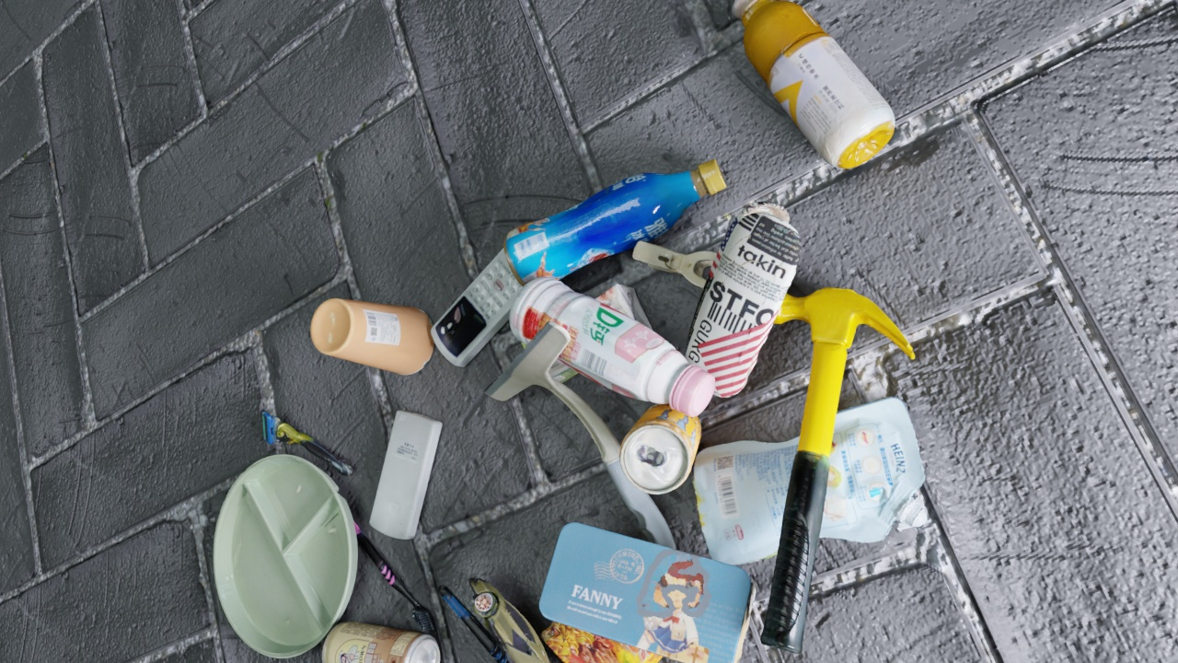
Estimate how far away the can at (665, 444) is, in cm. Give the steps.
Edge pixels: (660, 405), (660, 494)
Actual size ~ 7.6 cm
Apparent size = 494 - 405 = 89 px
Focal length ~ 840 px
Depth = focal length * actual size / apparent size = 840 * 7.6 / 89 = 71.7 cm
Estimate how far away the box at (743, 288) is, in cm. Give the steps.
Edge pixels: (780, 206), (708, 372)
Actual size ~ 15.4 cm
Apparent size = sqrt((780 - 708)**2 + (372 - 206)**2) = 181 px
Depth = focal length * actual size / apparent size = 840 * 15.4 / 181 = 71.5 cm
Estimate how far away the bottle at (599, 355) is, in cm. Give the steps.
Edge pixels: (516, 296), (709, 402)
Actual size ~ 19.4 cm
Apparent size = sqrt((709 - 516)**2 + (402 - 296)**2) = 220 px
Depth = focal length * actual size / apparent size = 840 * 19.4 / 220 = 74.1 cm
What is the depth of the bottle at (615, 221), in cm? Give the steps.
Edge pixels: (510, 263), (721, 173)
Actual size ~ 22.2 cm
Apparent size = sqrt((721 - 510)**2 + (263 - 173)**2) = 229 px
Depth = focal length * actual size / apparent size = 840 * 22.2 / 229 = 81.4 cm
